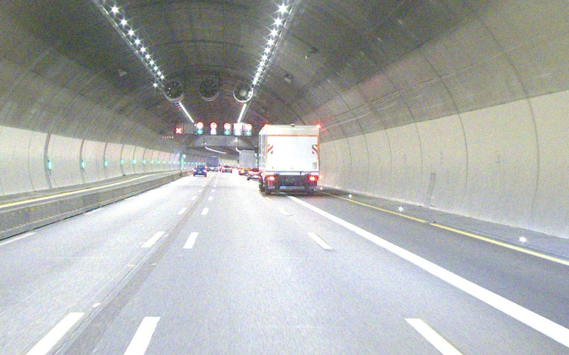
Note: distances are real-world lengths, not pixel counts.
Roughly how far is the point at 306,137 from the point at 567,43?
4041 cm

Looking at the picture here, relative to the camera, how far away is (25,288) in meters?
17.6

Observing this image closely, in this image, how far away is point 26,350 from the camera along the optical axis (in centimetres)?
1176

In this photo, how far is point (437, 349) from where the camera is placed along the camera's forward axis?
11.9m

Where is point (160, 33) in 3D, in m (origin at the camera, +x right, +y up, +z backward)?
(-6.15, 7.07, -73.12)

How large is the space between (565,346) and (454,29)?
1050 inches

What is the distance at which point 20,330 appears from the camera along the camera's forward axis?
1317 centimetres

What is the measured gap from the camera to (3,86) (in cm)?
5575

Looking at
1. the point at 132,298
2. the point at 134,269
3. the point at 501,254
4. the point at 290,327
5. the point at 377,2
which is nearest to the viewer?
the point at 290,327

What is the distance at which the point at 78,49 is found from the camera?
208 ft

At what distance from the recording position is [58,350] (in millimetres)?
11763

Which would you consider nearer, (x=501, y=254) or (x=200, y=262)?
(x=200, y=262)

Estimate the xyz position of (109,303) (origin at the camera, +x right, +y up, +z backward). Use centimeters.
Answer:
(-185, -132, -1554)

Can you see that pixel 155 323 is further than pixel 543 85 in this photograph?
No

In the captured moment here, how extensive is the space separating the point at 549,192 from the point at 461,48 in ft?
24.1

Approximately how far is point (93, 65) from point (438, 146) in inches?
992

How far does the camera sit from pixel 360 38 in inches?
2126

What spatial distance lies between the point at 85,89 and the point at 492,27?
1818 inches

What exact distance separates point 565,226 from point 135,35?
4027 centimetres

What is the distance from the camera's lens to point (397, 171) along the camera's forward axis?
6581cm

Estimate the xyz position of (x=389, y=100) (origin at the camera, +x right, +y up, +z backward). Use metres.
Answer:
(4.40, 3.20, -62.18)

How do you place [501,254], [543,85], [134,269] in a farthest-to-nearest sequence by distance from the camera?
[543,85] → [501,254] → [134,269]
